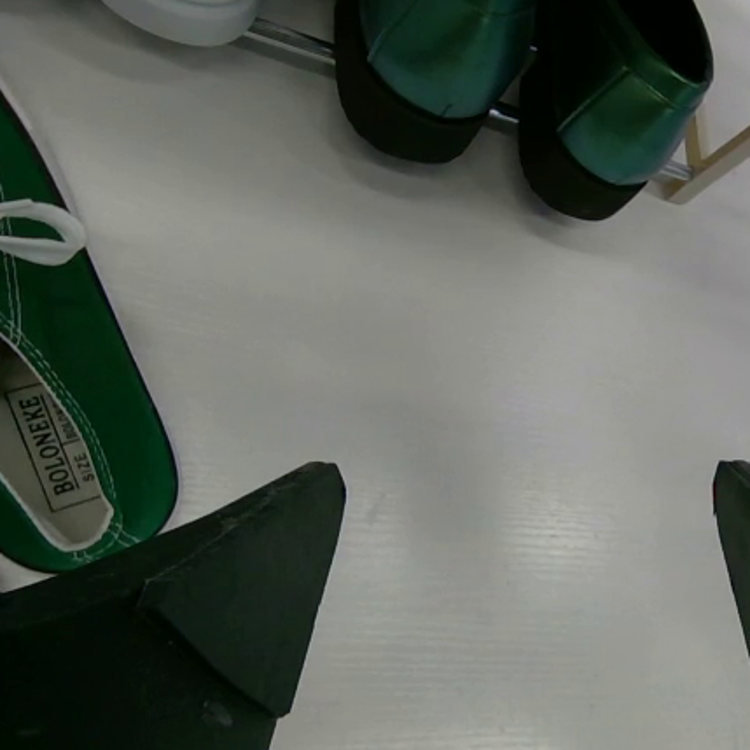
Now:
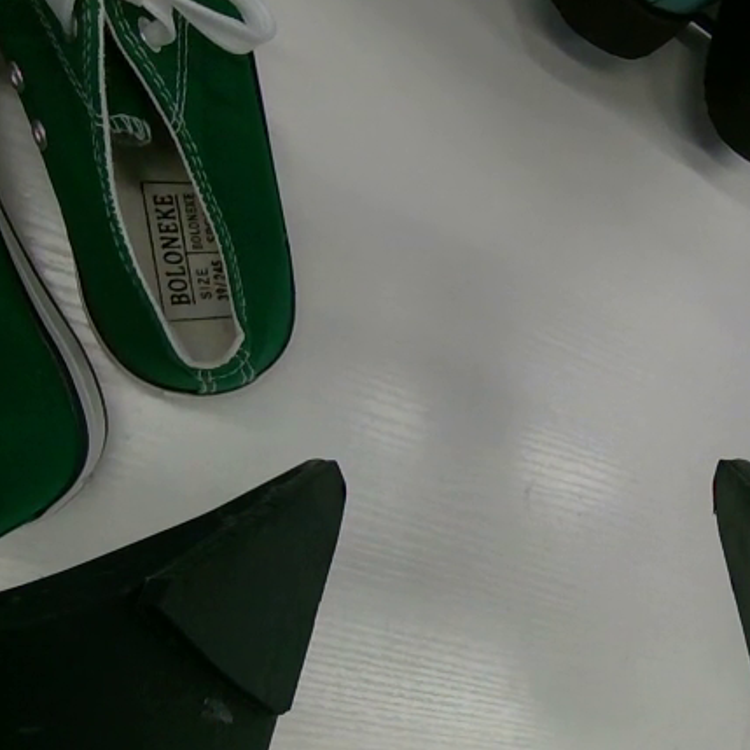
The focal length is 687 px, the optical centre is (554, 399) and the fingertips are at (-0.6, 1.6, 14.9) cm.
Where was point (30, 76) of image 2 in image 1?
out of view
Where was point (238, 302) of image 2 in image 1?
[105, 480]
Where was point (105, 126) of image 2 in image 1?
out of view
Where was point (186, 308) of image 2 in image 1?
[70, 495]
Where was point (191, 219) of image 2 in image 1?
[59, 413]
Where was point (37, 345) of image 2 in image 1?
out of view
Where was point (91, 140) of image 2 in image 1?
out of view
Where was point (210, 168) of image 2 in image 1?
[59, 366]
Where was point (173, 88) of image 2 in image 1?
[7, 308]
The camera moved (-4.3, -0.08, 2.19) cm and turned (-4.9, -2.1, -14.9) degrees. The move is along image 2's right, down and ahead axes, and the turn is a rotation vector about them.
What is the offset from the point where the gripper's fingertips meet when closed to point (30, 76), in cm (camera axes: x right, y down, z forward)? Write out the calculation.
In image 1: out of view, so can't triangulate
Estimated depth ≈ 20.0 cm
Right of the camera ≈ -15.4 cm
Down from the camera ≈ -9.5 cm
From the fingertips = (right, down, depth) - fingertips = (-15.4, -9.5, 20.0) - (-0.6, 1.6, 14.9) = (-14.8, -11.1, 5.1) cm
Between the fingers? no
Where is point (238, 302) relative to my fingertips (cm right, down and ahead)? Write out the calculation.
In image 1: (105, 480)
Lens distortion: small
With the camera's turn undone = (105, 480) rotated by (4.9, 2.1, 14.9) degrees = (142, 308)
Shift in x = 142 - 238 = -96 px
Pixels from centre = 142 - 554 = -412 px
Depth = (focal length * move right - pixels from centre * move ahead) / shift = (687 * (-4.3) - (-412) * 2.19) / (-96) = (-2954.1 - (-902.28)) / (-96) = -2051.82 / (-96) = 21.4 cm
Right of the camera = (x - centre x) * depth / focal length = (238 - 554) * 21.4 / 687 = -9.8 cm
Down from the camera = (y - centre y) * depth / focal length = (302 - 399) * 21.4 / 687 = -3.0 cm
From the fingertips = (right, down, depth) - fingertips = (-9.8, -3.0, 21.4) - (-0.6, 1.6, 14.9) = (-9.2, -4.6, 6.5) cm
Between the fingers? no
